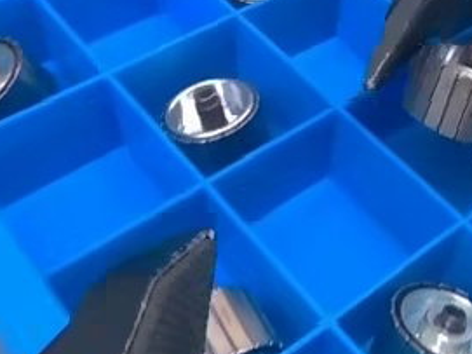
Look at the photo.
<question>Can you tell how far the metal rollers at [209, 108] is from the camera? No need to be exact.</question>
<answer>244 millimetres</answer>
<question>Tell me the width of the metal rollers at [209, 108] in the real world. No need to be exact.</question>
<answer>32 millimetres</answer>
